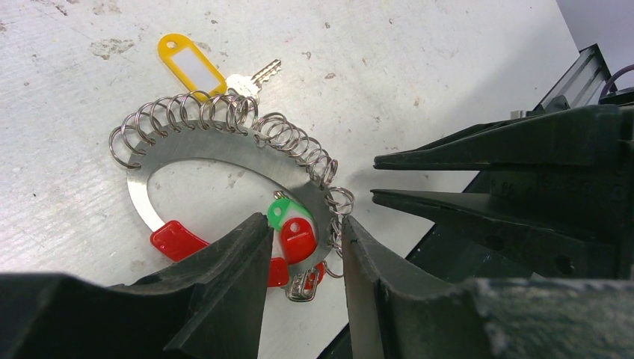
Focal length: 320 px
Input: Suppose the photo is turned upside down. Does the red-tagged key at (297, 243) end up nearer the bottom than the yellow tag at (197, 72)?
Output: No.
Input: Suppose the yellow tag at (197, 72) is to be moved into the red-tagged key at (297, 243)'s column of the photo. Is the needed shift toward the right?
Output: Yes.
